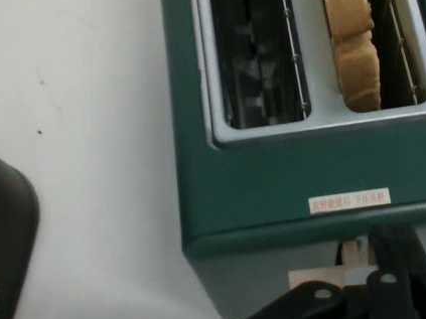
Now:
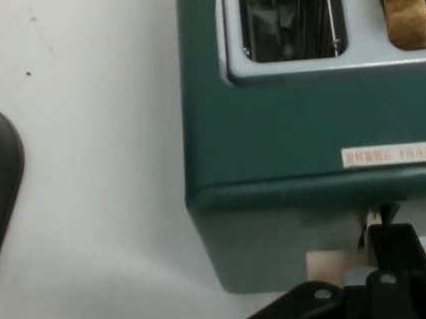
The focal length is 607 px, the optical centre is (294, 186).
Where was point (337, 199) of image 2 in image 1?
[308, 240]
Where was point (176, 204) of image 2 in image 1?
[177, 243]
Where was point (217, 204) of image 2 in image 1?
[208, 249]
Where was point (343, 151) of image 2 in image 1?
[310, 200]
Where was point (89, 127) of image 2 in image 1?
[95, 177]
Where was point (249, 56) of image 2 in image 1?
[231, 122]
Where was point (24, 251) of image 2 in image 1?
[42, 293]
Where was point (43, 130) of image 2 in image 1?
[55, 182]
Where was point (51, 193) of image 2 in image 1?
[64, 239]
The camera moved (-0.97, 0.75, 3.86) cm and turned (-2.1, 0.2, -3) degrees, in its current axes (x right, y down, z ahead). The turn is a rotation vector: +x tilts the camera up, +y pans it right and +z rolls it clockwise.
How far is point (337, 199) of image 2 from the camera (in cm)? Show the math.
In image 1: (308, 240)
Lens distortion: small
Without the rotation = (308, 240) rotated by (2.1, -0.2, 3) degrees = (304, 218)
Shift in x = 304 − 337 = -33 px
Pixels from centre = 304 − 294 = 10 px
Depth = (focal length × move right − pixels from centre × move ahead) / shift = (607 × (-0.97) − 10 × 3.86) / (-33) = (-588.79 − 38.6) / (-33) = -627.39 / (-33) = 19.0 cm
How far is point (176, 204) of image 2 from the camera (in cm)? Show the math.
In image 1: (177, 243)
Lens distortion: small
Without the rotation = (177, 243) rotated by (2.1, -0.2, 3) degrees = (173, 214)
Shift in y = 214 − 204 = 10 px
Pixels from centre = 214 − 186 = 28 px
Depth = (focal length × move down − pixels from centre × move ahead) / shift = (607 × 0.75 − 28 × 3.86) / 10 = (455.25 − 108.08) / 10 = 347.17 / 10 = 34.7 cm
